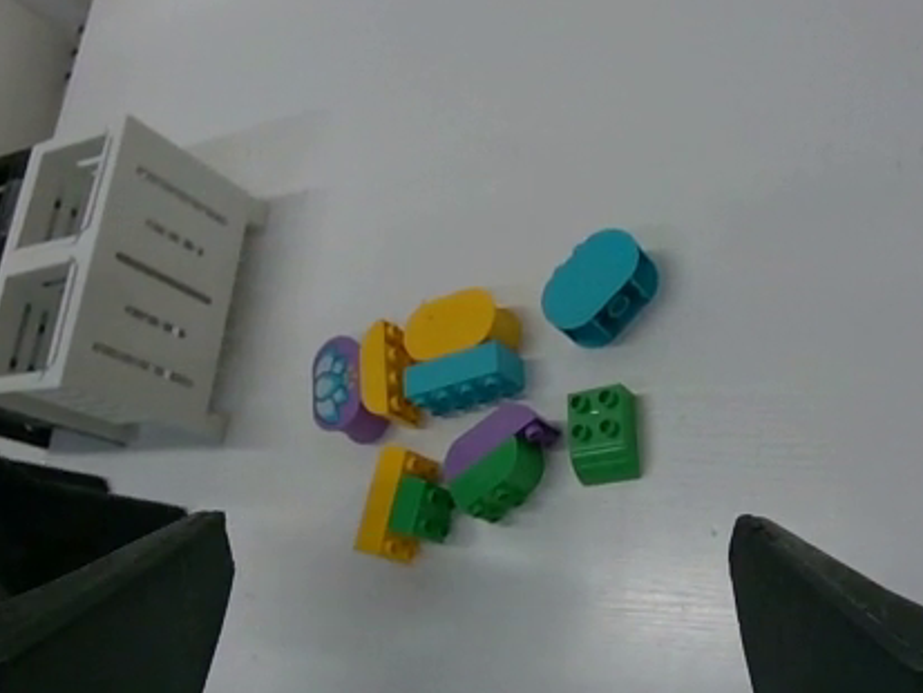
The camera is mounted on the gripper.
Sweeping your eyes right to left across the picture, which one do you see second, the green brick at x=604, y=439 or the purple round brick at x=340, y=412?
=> The purple round brick
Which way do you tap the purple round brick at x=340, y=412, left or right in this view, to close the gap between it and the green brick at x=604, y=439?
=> Right
